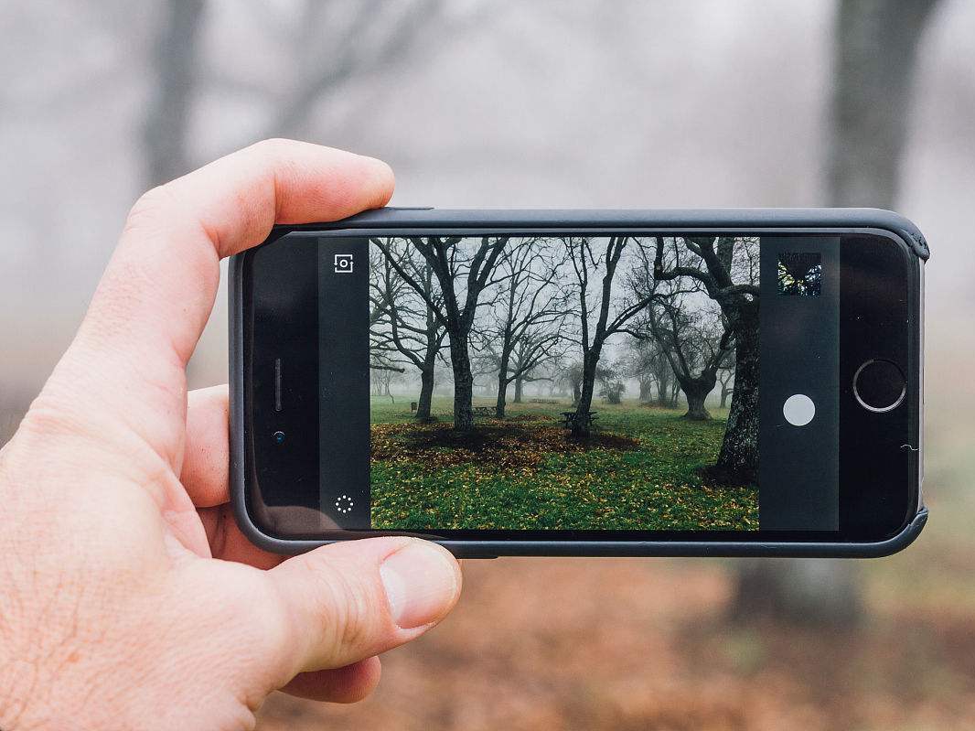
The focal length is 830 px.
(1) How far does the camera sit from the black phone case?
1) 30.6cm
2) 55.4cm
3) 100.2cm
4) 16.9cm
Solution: 4
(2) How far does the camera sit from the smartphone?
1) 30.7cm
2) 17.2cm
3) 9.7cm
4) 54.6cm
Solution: 2
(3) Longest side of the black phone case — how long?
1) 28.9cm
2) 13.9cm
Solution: 2
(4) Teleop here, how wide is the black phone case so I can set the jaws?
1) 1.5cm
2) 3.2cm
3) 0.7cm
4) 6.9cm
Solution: 4
